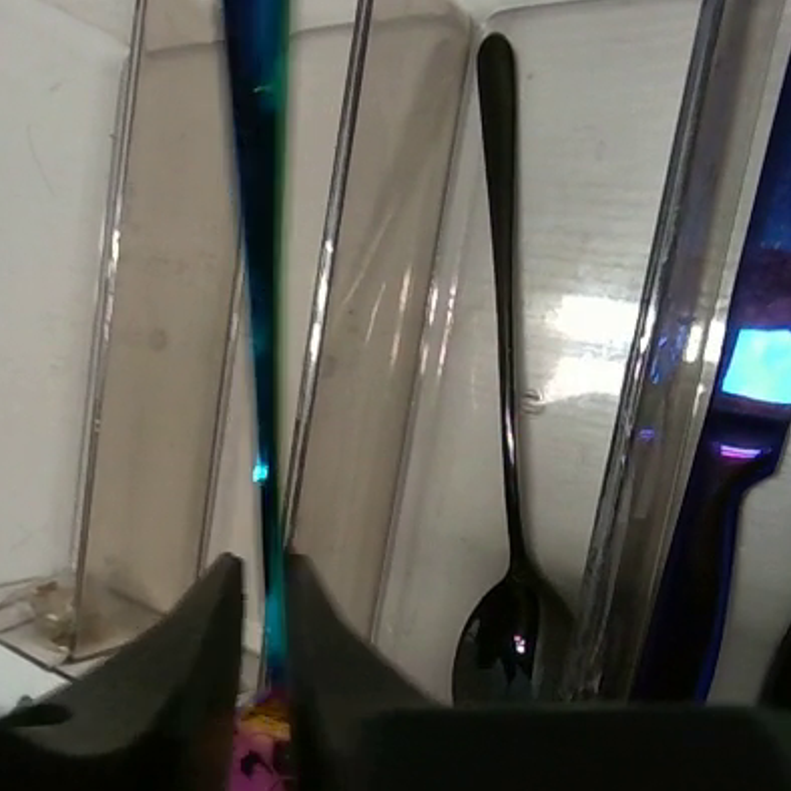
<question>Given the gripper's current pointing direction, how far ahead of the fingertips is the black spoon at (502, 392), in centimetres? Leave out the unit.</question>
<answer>9</answer>
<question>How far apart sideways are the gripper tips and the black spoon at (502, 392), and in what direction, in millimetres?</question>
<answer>right 66</answer>
